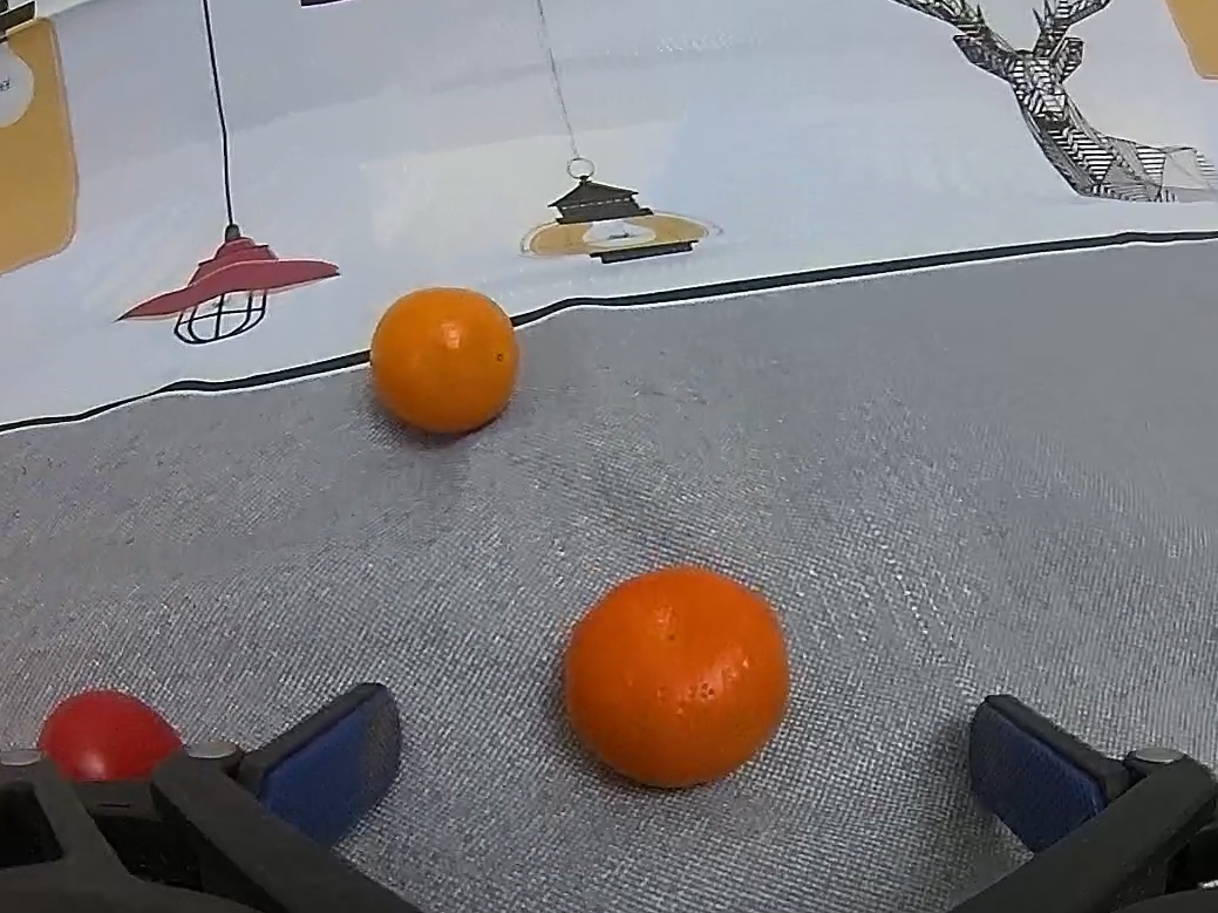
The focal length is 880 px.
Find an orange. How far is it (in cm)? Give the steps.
Location: (675, 673)
Opposite edges: (563, 677), (789, 677)
Apparent size = 789 - 563 = 226 px
Actual size ≈ 3.5 cm
Distance = focal length * actual size / apparent size = 880 * 3.5 / 226 = 13.6 cm
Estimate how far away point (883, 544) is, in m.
0.173
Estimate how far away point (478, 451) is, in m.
0.195
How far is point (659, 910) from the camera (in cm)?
11.6
